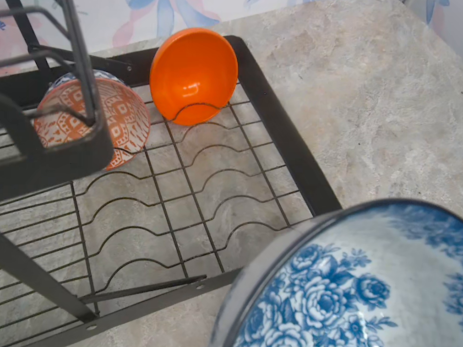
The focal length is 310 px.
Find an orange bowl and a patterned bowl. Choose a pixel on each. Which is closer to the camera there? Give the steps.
Orange bowl: at (193, 74), depth ≈ 39.1 cm
Patterned bowl: at (364, 328), depth ≈ 14.1 cm
Depths: 14.1 < 39.1
Closer to the camera: patterned bowl
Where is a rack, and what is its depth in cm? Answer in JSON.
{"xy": [7, 249], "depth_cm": 12.5}
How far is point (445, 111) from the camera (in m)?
0.48
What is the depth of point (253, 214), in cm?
37.4
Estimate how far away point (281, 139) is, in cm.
37.6
